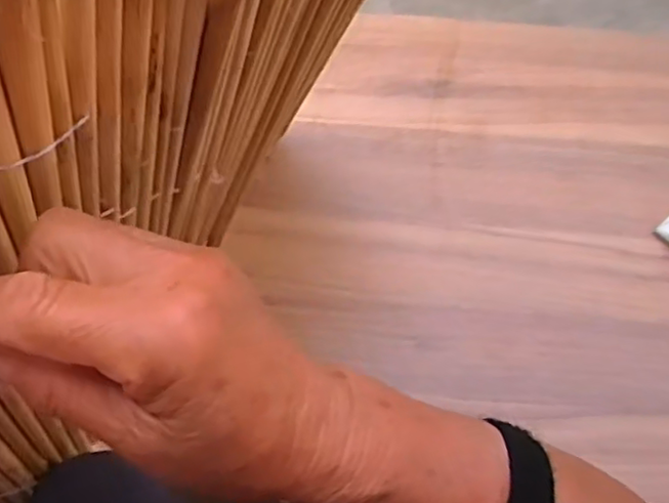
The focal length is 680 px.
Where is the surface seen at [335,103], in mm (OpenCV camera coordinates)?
(1, -147, 681)

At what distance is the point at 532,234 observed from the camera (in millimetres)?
622

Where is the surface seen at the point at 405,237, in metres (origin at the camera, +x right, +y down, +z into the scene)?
(0.064, -0.013, 0.614)

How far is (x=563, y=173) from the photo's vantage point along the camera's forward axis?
2.050 feet

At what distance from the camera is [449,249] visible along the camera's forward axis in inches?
24.18

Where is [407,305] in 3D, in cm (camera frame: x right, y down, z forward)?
(6.3, 4.7, 58.9)

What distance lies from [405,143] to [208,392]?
50.8 cm

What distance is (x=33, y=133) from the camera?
0.202 m

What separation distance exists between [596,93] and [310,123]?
0.287m

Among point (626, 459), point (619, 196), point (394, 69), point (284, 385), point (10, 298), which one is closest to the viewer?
point (10, 298)

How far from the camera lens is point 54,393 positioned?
193mm

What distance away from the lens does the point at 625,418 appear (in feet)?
1.823

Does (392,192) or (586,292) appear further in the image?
(392,192)

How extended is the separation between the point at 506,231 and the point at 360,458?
1.434ft

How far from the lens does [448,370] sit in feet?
1.884

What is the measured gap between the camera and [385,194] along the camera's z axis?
65.5cm

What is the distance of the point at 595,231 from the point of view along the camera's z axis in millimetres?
624

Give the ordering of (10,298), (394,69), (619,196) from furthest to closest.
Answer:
1. (394,69)
2. (619,196)
3. (10,298)

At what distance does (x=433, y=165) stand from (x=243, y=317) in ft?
1.580

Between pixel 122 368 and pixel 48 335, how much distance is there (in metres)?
0.021

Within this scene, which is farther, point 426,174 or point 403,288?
point 426,174

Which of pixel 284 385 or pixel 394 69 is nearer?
pixel 284 385

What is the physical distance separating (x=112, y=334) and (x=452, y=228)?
1.623 ft
